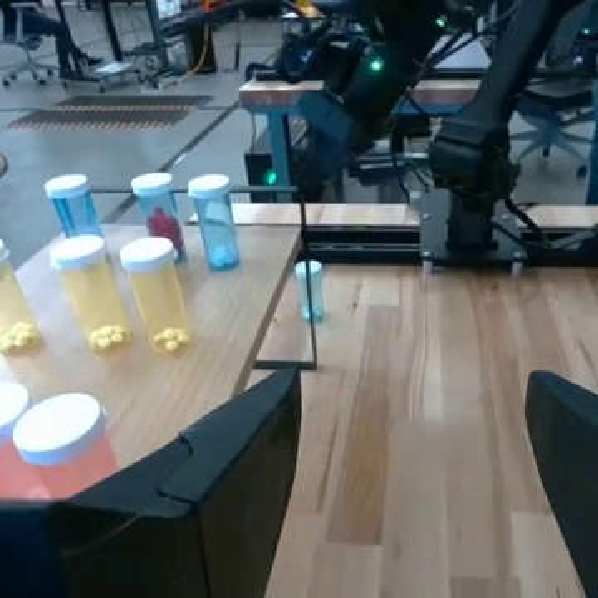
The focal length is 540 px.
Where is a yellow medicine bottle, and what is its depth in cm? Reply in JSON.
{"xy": [78, 251], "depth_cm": 27.8}
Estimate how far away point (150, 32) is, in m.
5.292
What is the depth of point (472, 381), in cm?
48.7
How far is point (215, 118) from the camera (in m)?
4.021
